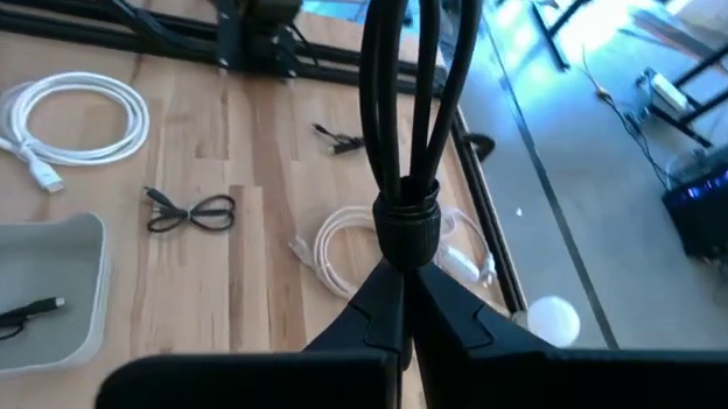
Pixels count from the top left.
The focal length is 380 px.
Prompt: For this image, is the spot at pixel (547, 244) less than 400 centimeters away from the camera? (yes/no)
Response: Yes

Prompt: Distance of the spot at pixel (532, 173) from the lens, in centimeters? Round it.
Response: Roughly 220 centimeters

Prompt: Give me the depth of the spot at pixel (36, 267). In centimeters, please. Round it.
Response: Roughly 40 centimeters

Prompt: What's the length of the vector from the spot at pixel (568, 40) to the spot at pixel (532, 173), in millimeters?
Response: Roughly 1760 millimeters

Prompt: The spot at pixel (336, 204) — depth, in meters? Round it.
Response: Roughly 0.57 meters

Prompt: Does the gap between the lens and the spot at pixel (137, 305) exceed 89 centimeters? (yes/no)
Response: No

